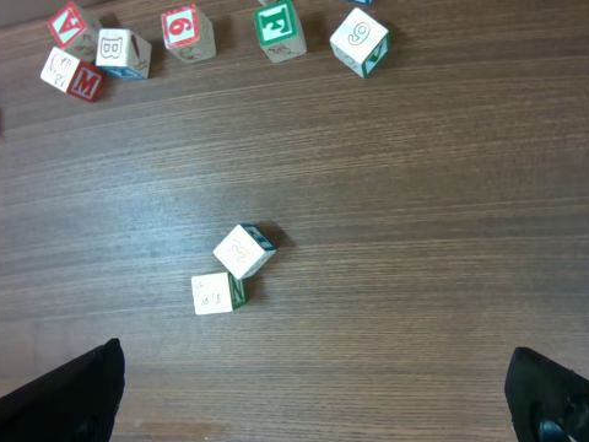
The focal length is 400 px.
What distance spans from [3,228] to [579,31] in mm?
512

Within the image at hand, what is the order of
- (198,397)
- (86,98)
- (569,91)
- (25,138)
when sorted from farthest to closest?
1. (25,138)
2. (86,98)
3. (198,397)
4. (569,91)

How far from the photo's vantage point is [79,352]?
36.5cm

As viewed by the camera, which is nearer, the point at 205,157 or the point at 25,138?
the point at 205,157

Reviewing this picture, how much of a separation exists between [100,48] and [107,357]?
31.6 centimetres

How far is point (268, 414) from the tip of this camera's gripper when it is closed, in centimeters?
25.7

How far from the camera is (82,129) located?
0.369 m

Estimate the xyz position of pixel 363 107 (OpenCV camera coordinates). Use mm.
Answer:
(54, -88, 306)

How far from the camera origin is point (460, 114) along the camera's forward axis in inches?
11.33

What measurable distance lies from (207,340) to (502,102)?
295 millimetres

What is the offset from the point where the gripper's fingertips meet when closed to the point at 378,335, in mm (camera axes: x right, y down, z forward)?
(59, 53, 205)

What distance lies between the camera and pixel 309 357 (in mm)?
312

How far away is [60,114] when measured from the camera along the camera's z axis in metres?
0.375

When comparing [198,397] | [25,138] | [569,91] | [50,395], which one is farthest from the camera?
[25,138]

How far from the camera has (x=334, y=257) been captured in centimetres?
30.9

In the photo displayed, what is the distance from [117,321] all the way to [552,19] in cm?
42.0

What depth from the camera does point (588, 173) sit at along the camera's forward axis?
0.266m

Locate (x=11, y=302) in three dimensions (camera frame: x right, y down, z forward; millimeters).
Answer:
(-264, 76, 384)

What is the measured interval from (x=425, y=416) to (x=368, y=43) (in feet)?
0.899

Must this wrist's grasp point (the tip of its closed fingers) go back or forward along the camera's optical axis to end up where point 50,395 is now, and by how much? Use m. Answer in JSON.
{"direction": "back", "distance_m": 0.022}

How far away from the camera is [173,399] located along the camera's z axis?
13.42 inches

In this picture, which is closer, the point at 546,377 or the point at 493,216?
the point at 546,377

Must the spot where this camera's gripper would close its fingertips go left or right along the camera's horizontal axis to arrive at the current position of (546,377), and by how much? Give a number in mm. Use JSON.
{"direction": "right", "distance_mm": 46}

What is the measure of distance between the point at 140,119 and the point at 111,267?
132mm

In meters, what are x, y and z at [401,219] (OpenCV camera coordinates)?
(0.081, -0.001, 0.297)

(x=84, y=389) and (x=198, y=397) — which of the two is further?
(x=198, y=397)

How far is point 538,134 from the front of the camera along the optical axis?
274mm
